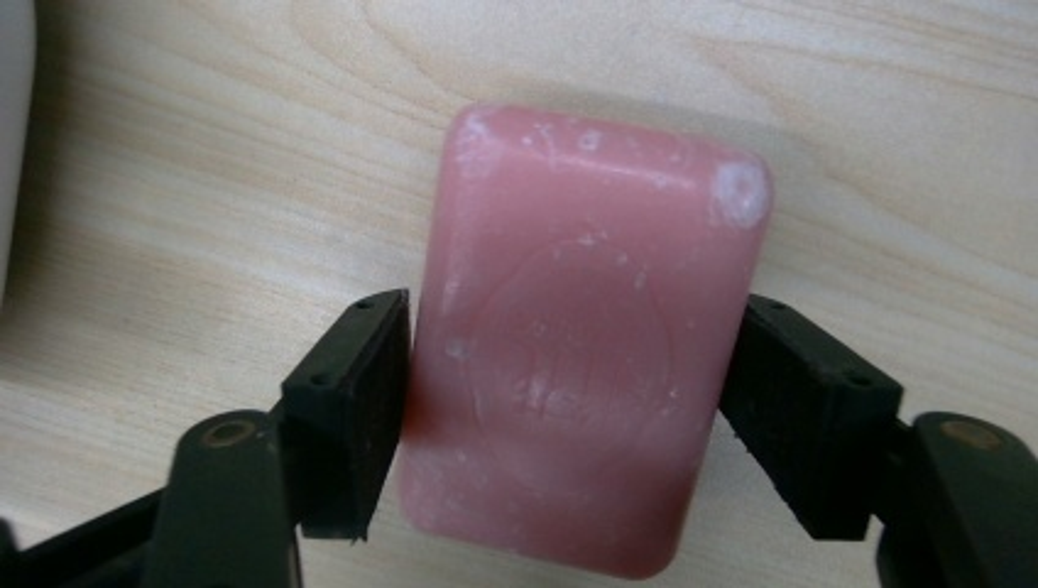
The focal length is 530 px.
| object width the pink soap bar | 4.4 cm |
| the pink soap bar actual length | 6.4 cm |
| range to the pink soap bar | 7.3 cm |
